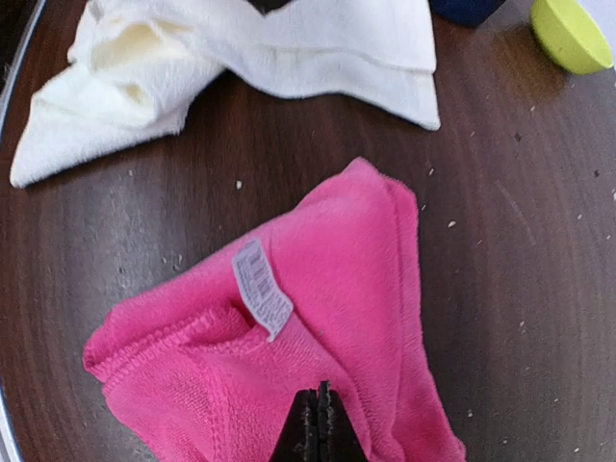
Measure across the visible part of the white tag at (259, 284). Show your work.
Physical size: about 3.0 cm
Opposite edges: (241, 249), (281, 328)
Size in pixels = sqrt((281 - 241)^2 + (328 - 249)^2) = 89 px
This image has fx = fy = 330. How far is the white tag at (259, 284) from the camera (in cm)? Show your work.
Distance = focal length * physical size / size in pixels = 330 * 3.0 / 89 = 11.1 cm
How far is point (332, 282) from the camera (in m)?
0.131
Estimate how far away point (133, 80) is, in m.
0.135
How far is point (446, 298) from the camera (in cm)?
17.7
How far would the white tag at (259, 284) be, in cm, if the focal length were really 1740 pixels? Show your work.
Distance = focal length * physical size / size in pixels = 1740 * 3.0 / 89 = 58.7 cm
